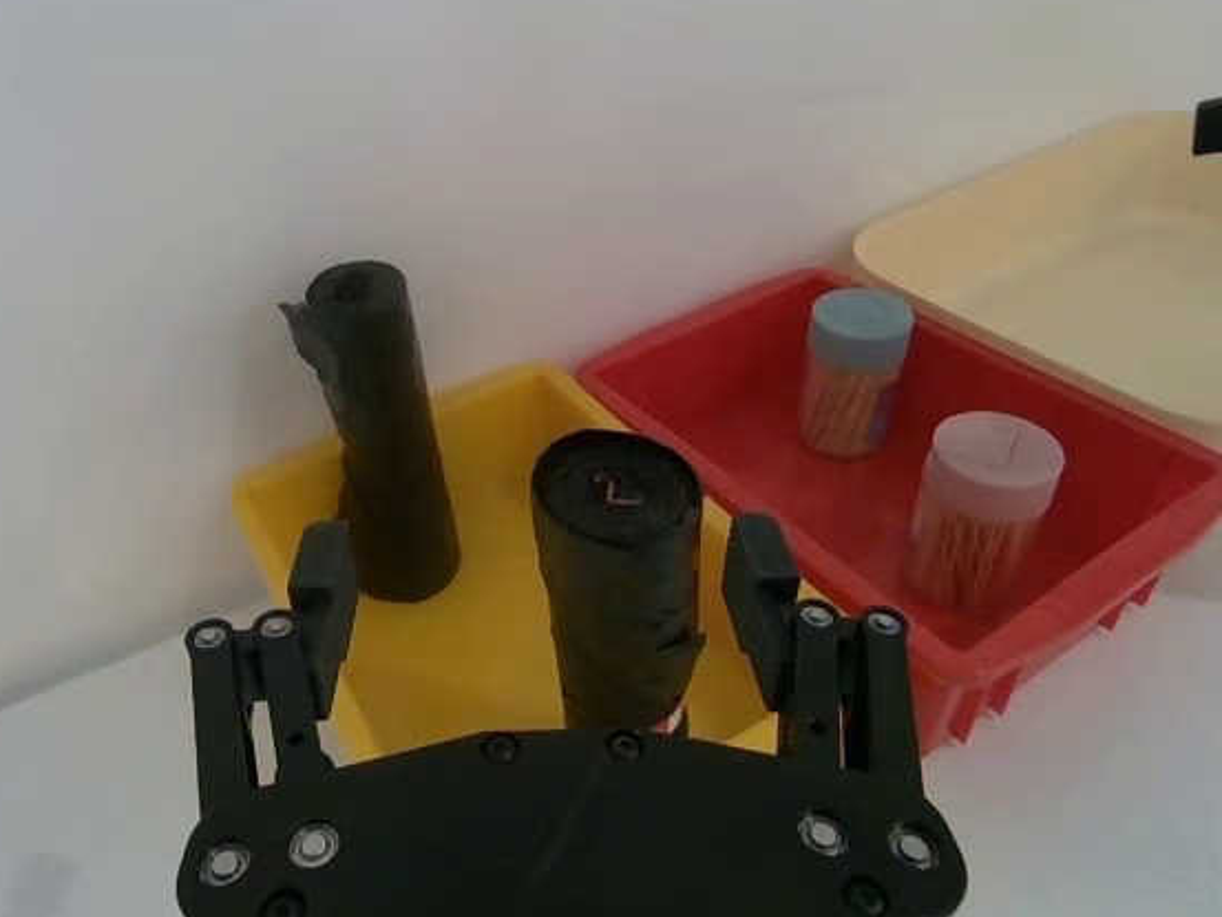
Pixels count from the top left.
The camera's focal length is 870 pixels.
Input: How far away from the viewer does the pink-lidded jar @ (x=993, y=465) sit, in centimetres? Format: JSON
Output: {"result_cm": 35.0}
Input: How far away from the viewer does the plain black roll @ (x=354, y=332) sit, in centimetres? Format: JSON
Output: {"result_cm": 34.0}
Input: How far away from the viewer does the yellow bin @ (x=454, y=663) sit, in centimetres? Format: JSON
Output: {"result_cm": 40.3}
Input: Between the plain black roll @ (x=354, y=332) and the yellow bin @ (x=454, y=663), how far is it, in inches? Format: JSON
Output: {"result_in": 6.3}
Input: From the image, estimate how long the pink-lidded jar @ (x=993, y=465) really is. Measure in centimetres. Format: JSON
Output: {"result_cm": 8.9}
